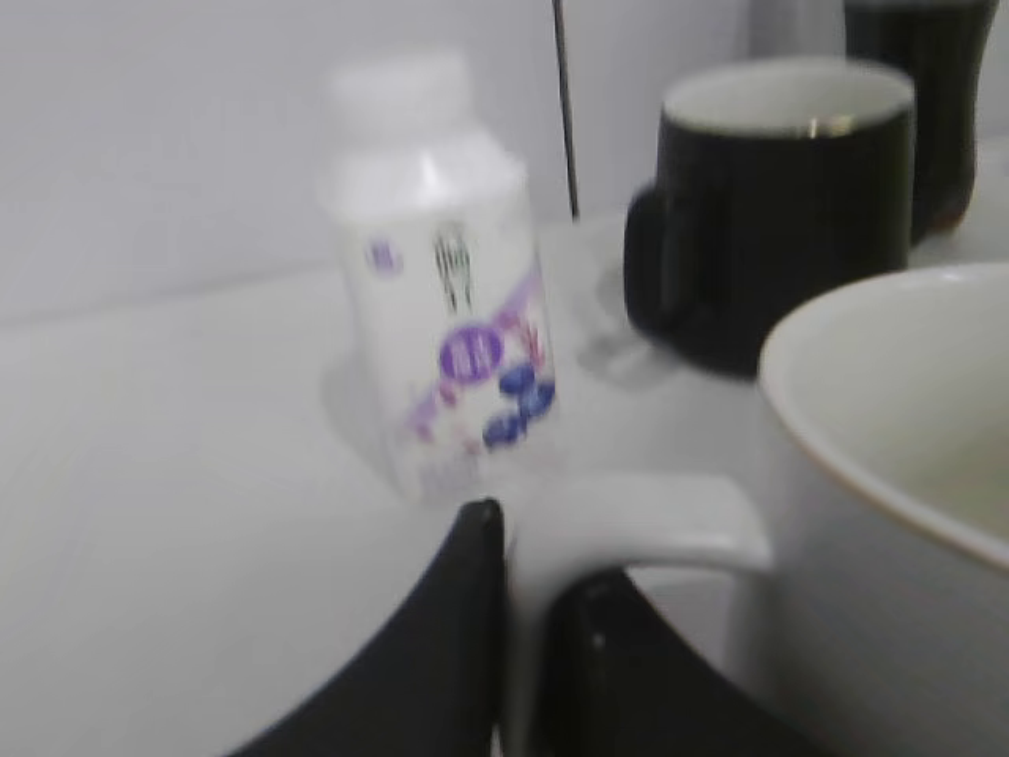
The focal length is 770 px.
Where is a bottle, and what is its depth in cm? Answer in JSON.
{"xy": [426, 201], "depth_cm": 19.7}
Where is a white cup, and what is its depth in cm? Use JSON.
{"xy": [856, 354], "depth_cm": 11.3}
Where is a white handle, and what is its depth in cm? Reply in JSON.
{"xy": [590, 527], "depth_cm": 8.7}
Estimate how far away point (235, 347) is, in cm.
34.2
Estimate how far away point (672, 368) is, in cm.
28.7
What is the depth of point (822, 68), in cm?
28.4
